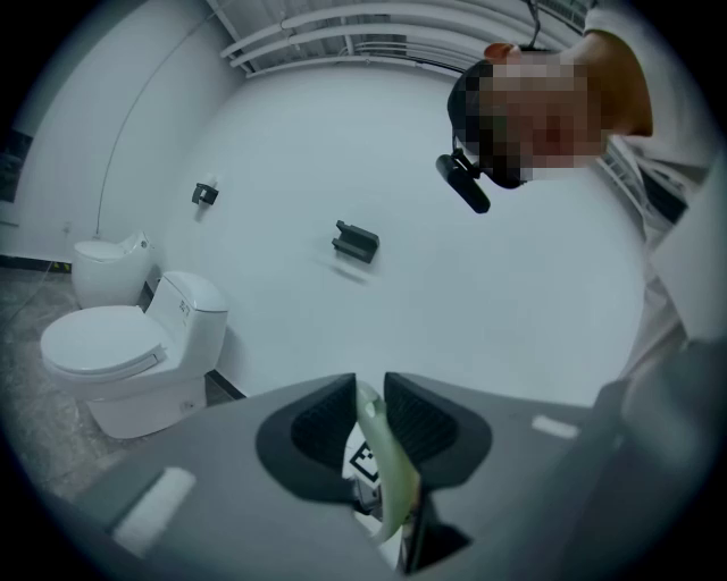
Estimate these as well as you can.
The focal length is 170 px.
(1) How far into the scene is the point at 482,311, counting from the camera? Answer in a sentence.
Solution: The z-distance from the camera to the point at 482,311 is 63.9 centimeters.
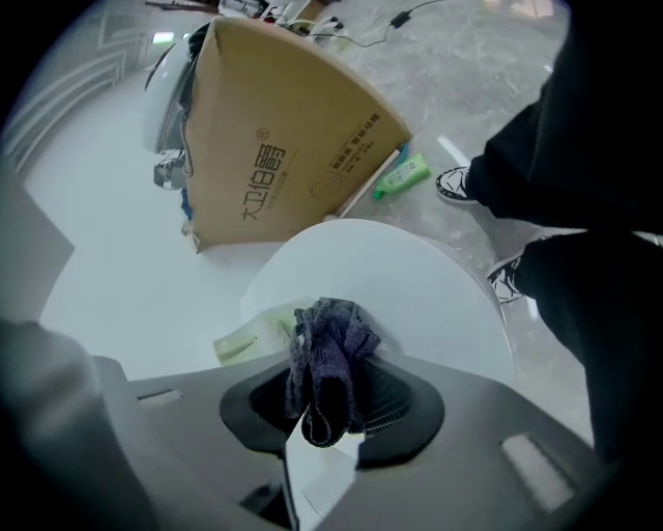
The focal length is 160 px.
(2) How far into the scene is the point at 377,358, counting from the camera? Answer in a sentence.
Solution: The z-distance from the camera to the point at 377,358 is 8.3 centimeters.
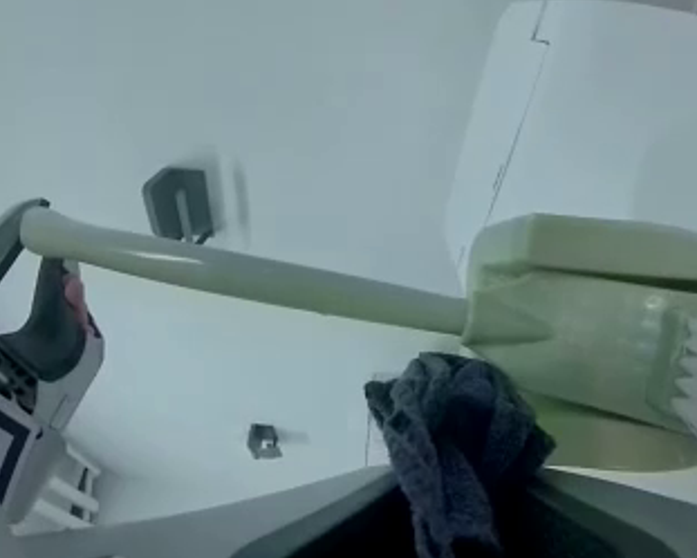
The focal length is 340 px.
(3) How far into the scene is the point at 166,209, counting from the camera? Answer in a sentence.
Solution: The z-distance from the camera to the point at 166,209 is 75.8 centimeters.
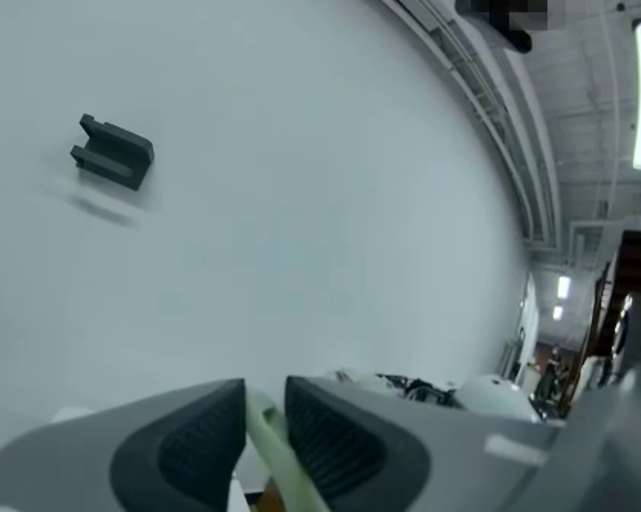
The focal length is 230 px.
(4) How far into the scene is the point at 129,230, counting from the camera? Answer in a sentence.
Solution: The z-distance from the camera to the point at 129,230 is 42.9 centimeters.
